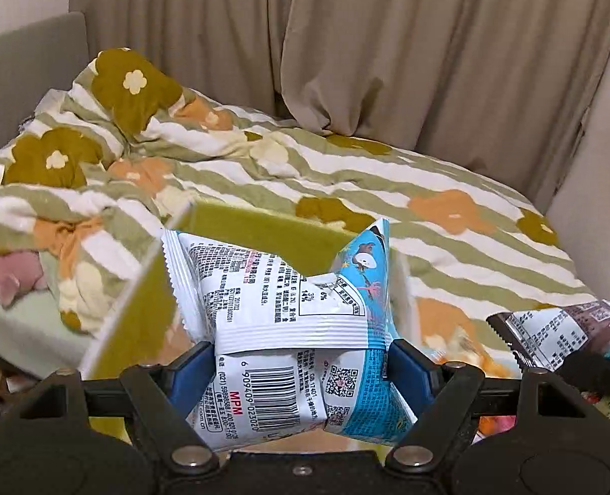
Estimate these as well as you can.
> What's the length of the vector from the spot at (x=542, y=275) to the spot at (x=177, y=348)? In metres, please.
1.012 m
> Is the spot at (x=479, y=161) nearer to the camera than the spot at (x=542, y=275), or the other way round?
the spot at (x=542, y=275)
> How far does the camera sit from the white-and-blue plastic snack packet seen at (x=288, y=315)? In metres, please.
0.133 m
